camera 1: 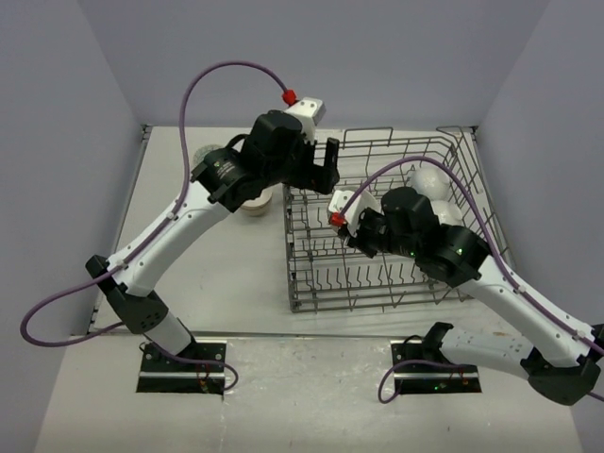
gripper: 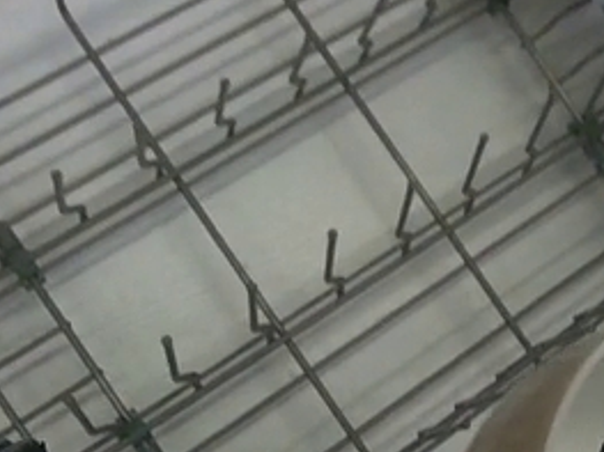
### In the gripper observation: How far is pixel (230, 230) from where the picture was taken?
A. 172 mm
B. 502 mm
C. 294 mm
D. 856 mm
B

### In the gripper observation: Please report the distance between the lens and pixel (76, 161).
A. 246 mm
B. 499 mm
B

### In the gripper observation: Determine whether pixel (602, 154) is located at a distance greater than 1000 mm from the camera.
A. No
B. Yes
A

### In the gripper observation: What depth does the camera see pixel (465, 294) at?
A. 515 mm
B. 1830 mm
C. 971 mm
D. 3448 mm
A

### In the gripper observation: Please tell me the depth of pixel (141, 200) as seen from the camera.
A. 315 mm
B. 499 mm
B

